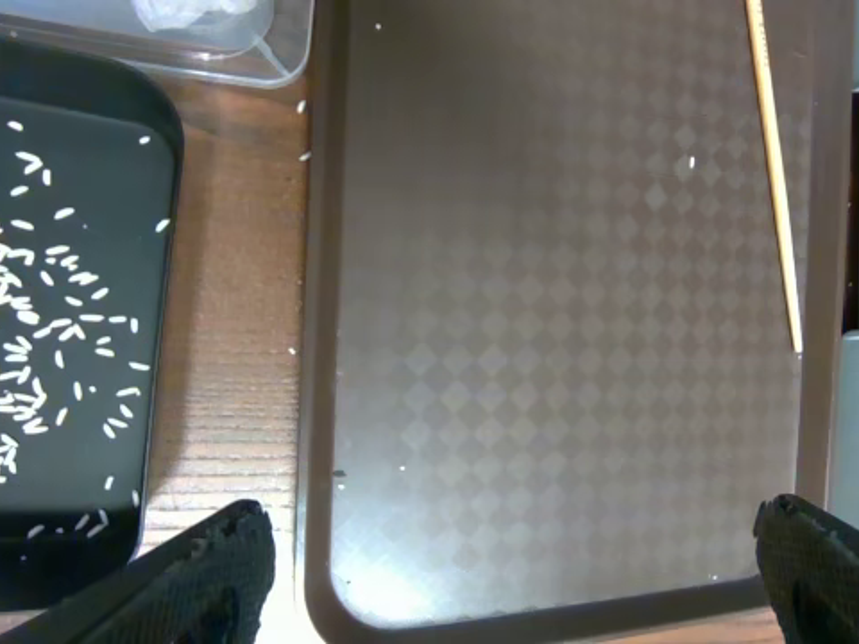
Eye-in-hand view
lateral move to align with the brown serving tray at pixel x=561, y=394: 26 mm to the right.
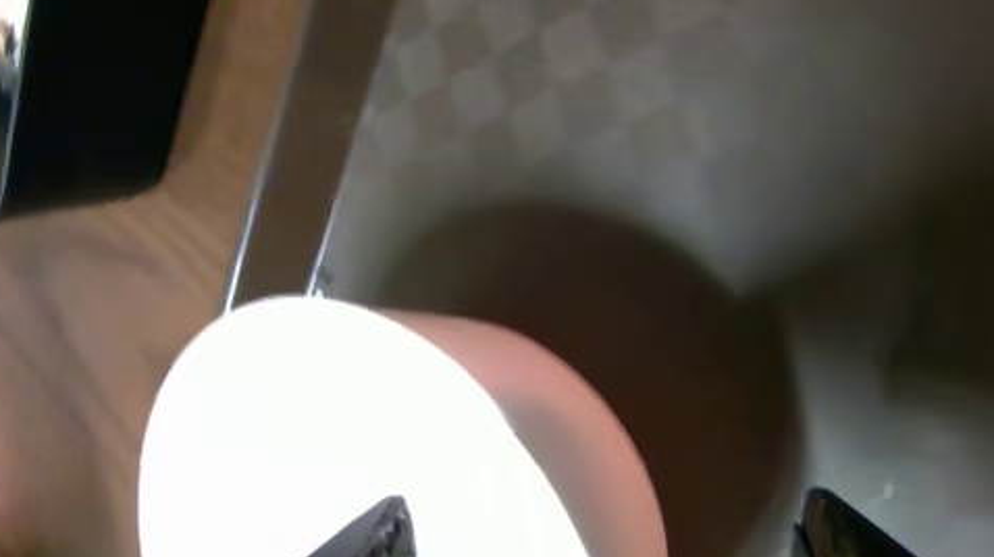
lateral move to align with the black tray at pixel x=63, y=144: 136 mm to the left.
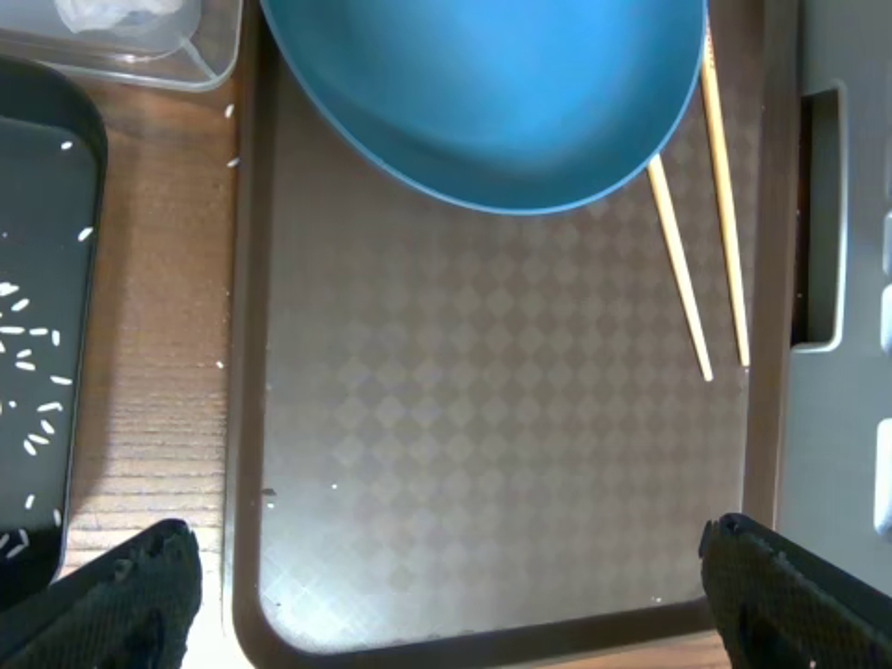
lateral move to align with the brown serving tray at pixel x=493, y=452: 23 mm to the right.
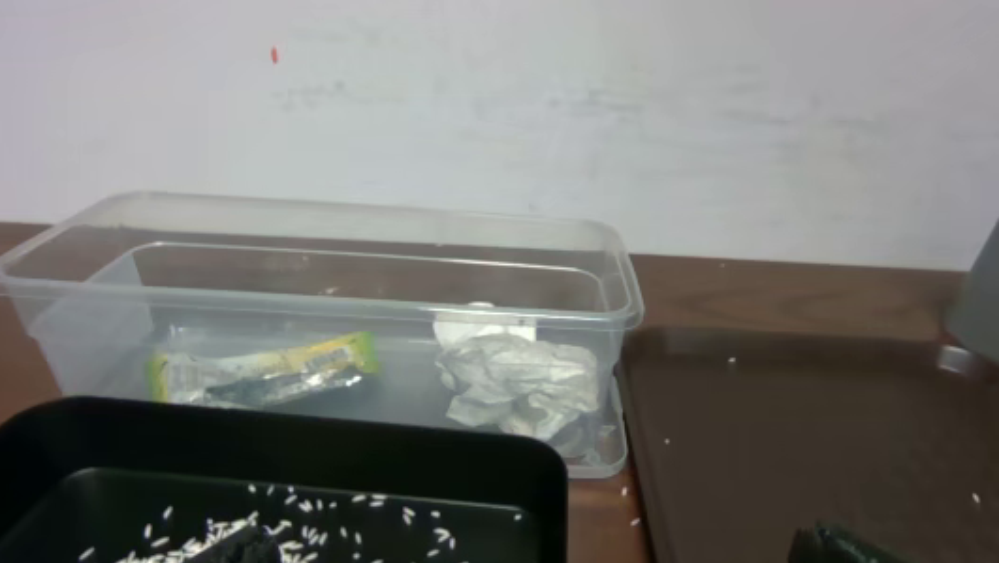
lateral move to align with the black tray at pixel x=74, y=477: 238 mm to the left.
